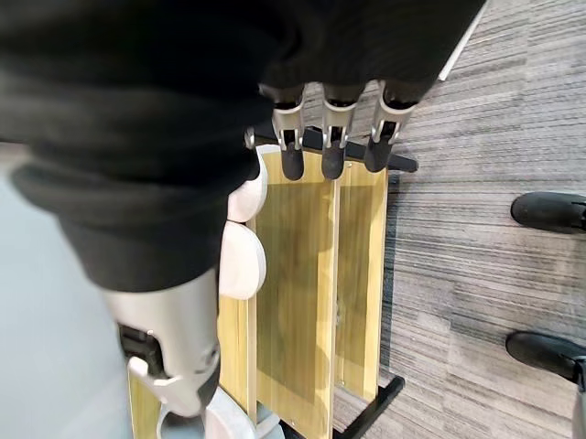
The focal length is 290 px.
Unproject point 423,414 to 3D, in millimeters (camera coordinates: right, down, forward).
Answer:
(342, 430, 688)

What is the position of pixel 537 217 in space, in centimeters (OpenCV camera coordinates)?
(44.9, -3.0, 50.3)

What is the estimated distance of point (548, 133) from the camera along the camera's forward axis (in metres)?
0.504

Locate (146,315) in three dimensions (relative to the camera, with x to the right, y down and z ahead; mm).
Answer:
(-28, 17, 60)

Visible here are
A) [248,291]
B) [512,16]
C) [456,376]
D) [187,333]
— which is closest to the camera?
[187,333]

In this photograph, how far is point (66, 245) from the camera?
0.420 metres

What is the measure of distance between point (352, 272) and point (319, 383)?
255mm

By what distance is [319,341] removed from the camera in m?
0.529

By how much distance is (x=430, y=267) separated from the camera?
0.656 m

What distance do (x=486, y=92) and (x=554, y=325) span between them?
1.483ft

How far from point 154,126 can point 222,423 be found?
43.9cm

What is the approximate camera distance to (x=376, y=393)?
0.669 metres

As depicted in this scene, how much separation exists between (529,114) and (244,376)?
663 millimetres

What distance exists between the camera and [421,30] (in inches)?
2.29

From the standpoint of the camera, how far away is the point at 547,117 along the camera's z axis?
503 millimetres

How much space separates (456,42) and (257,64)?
0.047 metres

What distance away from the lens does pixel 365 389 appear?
680mm

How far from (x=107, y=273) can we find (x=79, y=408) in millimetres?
565

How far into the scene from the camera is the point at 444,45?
6.4cm

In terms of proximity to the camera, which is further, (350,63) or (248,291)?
(248,291)

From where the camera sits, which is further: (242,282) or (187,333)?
(242,282)

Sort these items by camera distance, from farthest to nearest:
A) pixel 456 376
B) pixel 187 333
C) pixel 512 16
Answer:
pixel 456 376 → pixel 512 16 → pixel 187 333
